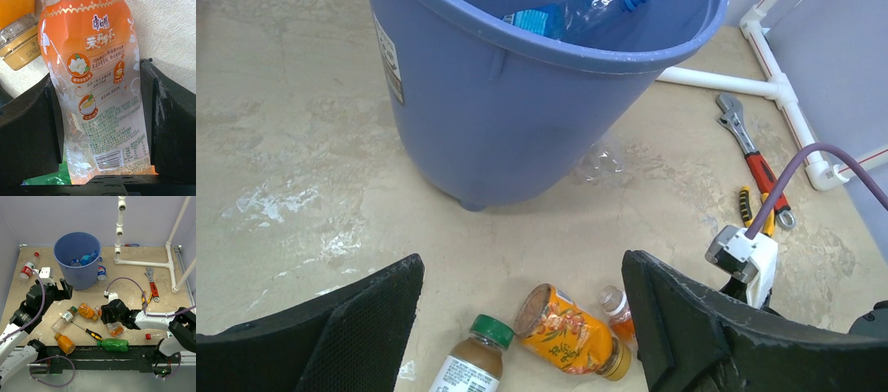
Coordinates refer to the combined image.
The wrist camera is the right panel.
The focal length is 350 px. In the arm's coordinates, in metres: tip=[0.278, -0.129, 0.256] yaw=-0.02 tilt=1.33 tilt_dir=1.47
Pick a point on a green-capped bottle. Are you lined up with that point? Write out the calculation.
Green-capped bottle: pixel (469, 363)
Where the gripper would land, going straight down: (469, 325)
Gap right in the picture ≈ 0.001 m
Gap up in the picture ≈ -0.035 m
Picture right, in the arm's axes = (cos(yaw), sin(yaw)) = (cos(-0.02), sin(-0.02)) = (1.000, -0.020)
Picture up, in the arm's axes = (-sin(yaw), cos(yaw)) = (0.020, 1.000)
Move = gap right × picture right + gap up × picture up = 0.001 × (1.000, -0.020) + (-0.035) × (0.020, 1.000) = (0.000, -0.035) m
Target = tip + move = (0.278, -0.129) + (0.000, -0.035) = (0.278, -0.164) m
Length of the move = √(0.000² + (-0.035)²) = 0.035 m
Lined up (within 0.02 m)? 0.035 ≥ 0.02, so no
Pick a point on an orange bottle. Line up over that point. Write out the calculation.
Orange bottle: pixel (573, 331)
Where the gripper would land, going straight down: (469, 325)
Gap right in the picture ≈ 0.091 m
Gap up in the picture ≈ -0.007 m
Picture right, in the arm's axes = (cos(yaw), sin(yaw)) = (cos(-0.02), sin(-0.02)) = (1.000, -0.020)
Picture up, in the arm's axes = (-sin(yaw), cos(yaw)) = (0.020, 1.000)
Move = gap right × picture right + gap up × picture up = 0.091 × (1.000, -0.020) + (-0.007) × (0.020, 1.000) = (0.091, -0.009) m
Target = tip + move = (0.278, -0.129) + (0.091, -0.009) = (0.369, -0.138) m
Length of the move = √(0.091² + (-0.009)²) = 0.091 m
Lined up before moving (within 0.02 m)? 0.091 ≥ 0.02, so no
